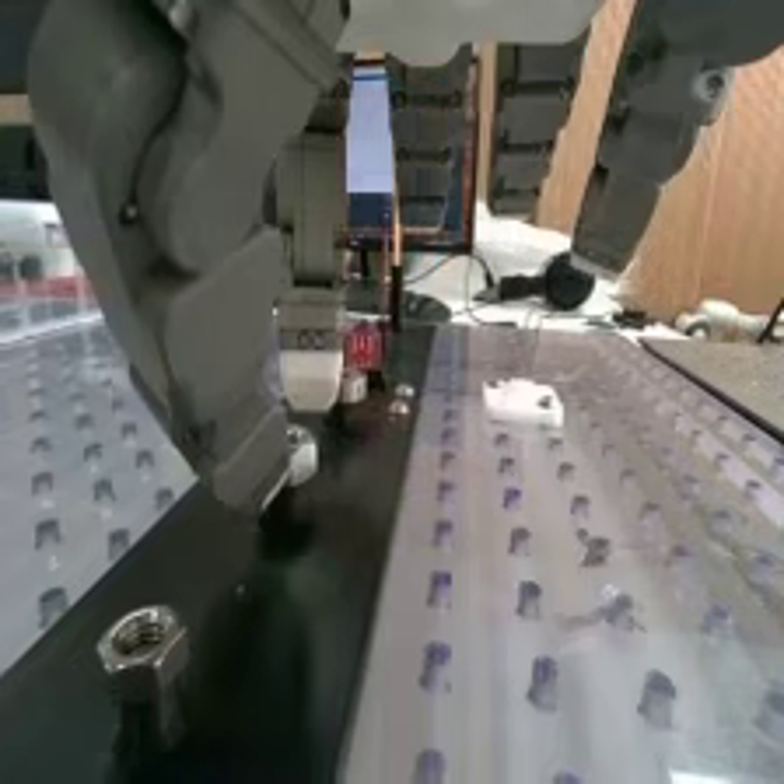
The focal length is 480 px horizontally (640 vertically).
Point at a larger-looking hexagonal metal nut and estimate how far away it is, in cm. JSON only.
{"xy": [148, 649], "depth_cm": 8.3}
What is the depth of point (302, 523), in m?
0.14
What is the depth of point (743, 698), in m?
0.10
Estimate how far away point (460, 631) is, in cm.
11.7
